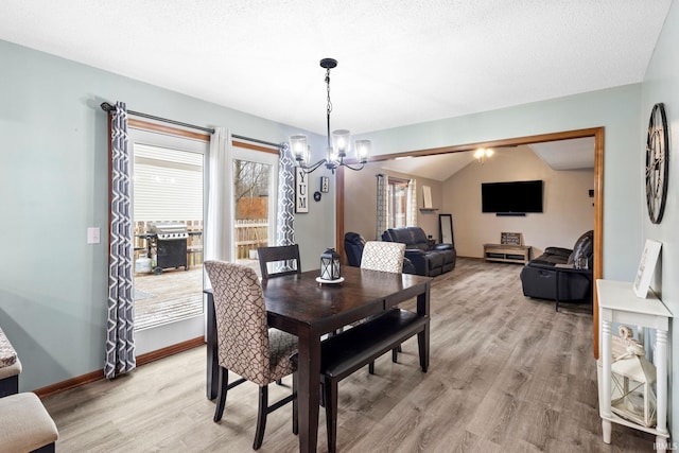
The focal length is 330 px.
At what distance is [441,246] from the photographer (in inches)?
305

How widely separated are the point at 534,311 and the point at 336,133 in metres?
3.88

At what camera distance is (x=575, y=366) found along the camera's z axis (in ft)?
9.58

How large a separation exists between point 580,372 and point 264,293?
8.84 feet

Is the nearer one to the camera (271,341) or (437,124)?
(271,341)

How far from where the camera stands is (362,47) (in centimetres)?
233

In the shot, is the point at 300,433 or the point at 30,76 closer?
the point at 300,433

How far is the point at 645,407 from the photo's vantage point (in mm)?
1816

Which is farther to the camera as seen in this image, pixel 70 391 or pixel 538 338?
pixel 538 338

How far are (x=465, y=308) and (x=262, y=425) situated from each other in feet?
11.8

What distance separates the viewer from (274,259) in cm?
306

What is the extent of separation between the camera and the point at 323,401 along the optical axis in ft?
6.83

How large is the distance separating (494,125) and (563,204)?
232 inches

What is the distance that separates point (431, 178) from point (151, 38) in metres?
8.08

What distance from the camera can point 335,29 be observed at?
211 centimetres

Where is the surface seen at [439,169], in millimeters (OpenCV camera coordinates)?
(2654, -1517, 8867)

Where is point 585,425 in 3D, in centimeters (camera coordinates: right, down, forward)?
(153, 124, 209)

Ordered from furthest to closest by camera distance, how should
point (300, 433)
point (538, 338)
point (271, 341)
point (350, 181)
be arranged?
point (350, 181) → point (538, 338) → point (271, 341) → point (300, 433)

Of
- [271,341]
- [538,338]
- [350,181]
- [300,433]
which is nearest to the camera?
[300,433]

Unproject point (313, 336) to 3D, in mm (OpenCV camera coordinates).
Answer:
(-135, 571, 1734)

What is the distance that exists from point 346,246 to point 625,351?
435 centimetres

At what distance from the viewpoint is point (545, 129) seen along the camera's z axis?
344cm

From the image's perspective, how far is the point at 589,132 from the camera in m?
3.20
